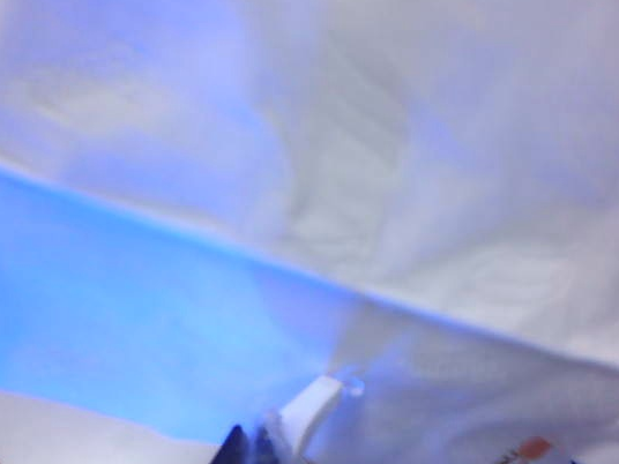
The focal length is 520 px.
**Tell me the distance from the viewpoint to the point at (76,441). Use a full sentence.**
The distance between the lens and the point at (76,441) is 11.8 in.

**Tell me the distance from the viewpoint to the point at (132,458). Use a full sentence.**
The distance between the lens and the point at (132,458) is 11.2 in.

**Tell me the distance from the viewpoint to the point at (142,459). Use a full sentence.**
The distance between the lens and the point at (142,459) is 11.1 in.

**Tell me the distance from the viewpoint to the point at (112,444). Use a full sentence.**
The distance between the lens and the point at (112,444) is 11.5 in.

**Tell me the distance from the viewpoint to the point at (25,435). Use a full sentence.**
The distance between the lens and the point at (25,435) is 12.2 in.

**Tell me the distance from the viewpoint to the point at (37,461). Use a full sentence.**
The distance between the lens and the point at (37,461) is 11.6 in.

